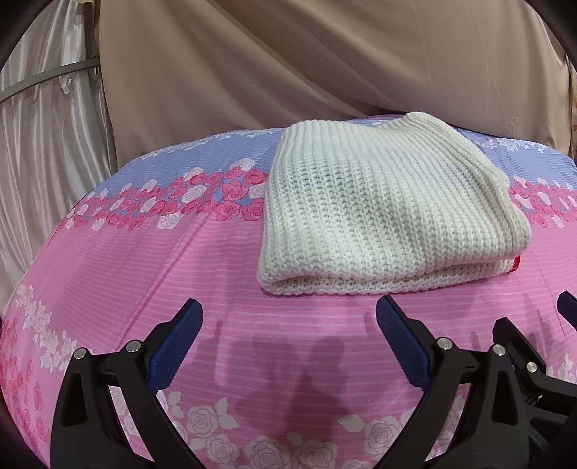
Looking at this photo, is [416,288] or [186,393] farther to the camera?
[416,288]

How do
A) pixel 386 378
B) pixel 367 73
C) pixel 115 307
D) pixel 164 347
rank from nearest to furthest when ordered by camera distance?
pixel 164 347 < pixel 386 378 < pixel 115 307 < pixel 367 73

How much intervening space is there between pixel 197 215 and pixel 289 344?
0.181 meters

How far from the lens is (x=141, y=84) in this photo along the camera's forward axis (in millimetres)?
391

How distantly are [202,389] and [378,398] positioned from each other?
98 millimetres

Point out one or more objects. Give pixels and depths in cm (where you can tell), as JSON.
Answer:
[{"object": "beige cloth", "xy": [288, 62], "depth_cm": 38.4}, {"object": "shiny pale curtain", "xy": [44, 144]}, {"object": "white knitted garment", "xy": [382, 213], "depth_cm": 12.7}]

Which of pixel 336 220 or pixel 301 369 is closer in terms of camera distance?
pixel 301 369

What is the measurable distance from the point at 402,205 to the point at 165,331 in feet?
0.466

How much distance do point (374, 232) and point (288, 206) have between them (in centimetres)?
5.8

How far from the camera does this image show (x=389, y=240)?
0.408 ft

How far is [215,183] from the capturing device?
27.9 cm

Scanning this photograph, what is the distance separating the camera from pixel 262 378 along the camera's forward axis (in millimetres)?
103

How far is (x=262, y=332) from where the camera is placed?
126mm

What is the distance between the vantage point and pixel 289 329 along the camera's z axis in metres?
0.125

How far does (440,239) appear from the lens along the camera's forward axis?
0.106 m

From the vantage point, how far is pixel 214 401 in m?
0.094

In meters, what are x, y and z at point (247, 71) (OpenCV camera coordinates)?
(-0.097, -0.399, 0.408)

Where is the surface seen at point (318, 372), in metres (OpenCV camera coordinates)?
(0.017, 0.072, 0.101)
